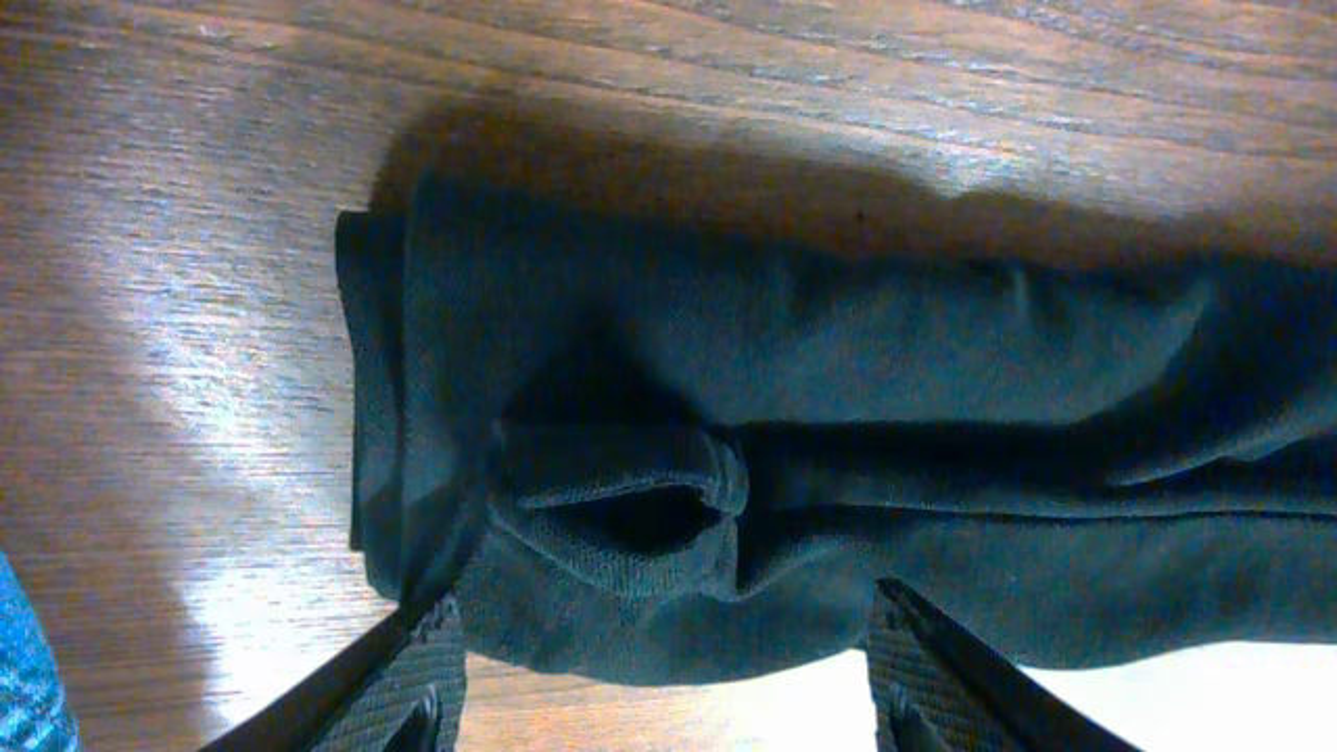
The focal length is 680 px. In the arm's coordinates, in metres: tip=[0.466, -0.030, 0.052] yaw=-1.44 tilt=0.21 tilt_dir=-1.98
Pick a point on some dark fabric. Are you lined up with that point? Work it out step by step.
Dark fabric: at (1024, 437)
Where the gripper would land: (649, 547)
Gap right in the image ~ 0.085 m
Gap up in the image ~ -0.007 m (as if seen from straight overhead; perspective puts the point's pixel above the landing spot)
Image right, in the arm's axes = (cos(yaw), sin(yaw)) = (cos(-1.44), sin(-1.44)) = (0.130, -0.991)
Image up, in the arm's axes = (-sin(yaw), cos(yaw)) = (0.991, 0.130)
Move = gap right * image right + gap up * image up = 0.085 * (0.130, -0.991) + (-0.007) * (0.991, 0.130) = (0.004, -0.085) m
New position = tip + move = (0.466, -0.030) + (0.004, -0.085) = (0.470, -0.115) m
Distance to move = sqrt(0.004**2 + (-0.085)**2) = 0.085 m
Lined up (within 0.02 m)? 0.085 >= 0.02, so no
